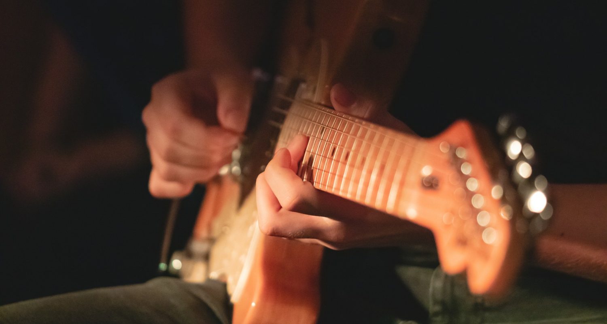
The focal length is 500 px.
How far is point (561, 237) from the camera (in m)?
0.593
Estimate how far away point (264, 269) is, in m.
0.751
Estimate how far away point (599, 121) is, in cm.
61.1
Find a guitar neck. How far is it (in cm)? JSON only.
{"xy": [364, 162], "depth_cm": 54.9}
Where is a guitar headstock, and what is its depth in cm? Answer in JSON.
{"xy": [483, 207], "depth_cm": 45.1}
